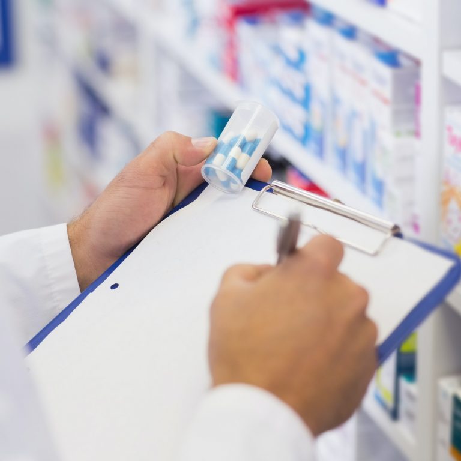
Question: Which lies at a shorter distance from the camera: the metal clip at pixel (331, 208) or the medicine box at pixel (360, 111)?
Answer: metal clip

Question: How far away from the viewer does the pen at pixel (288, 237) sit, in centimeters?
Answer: 73.2

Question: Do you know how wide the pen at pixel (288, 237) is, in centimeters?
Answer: 1.2

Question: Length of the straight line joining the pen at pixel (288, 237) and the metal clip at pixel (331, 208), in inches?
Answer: 5.2

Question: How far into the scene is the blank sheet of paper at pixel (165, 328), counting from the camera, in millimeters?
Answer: 842

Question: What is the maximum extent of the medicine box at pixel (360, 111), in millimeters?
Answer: 144

